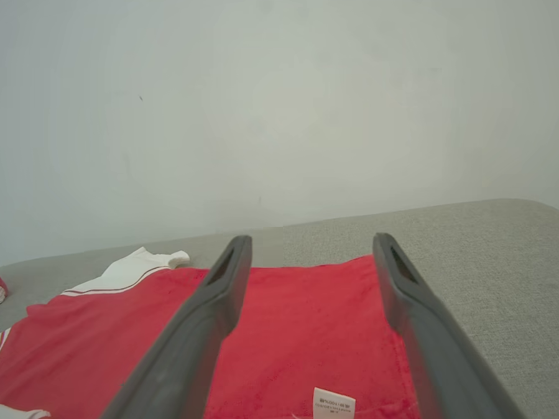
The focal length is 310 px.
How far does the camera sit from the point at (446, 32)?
~50.7 cm.

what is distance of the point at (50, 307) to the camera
~40.8 cm.

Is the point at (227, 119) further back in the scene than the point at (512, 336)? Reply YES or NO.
YES.

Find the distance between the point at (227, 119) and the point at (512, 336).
~58.4 cm.

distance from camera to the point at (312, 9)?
~53.7 cm.

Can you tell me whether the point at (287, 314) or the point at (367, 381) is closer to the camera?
The point at (367, 381).

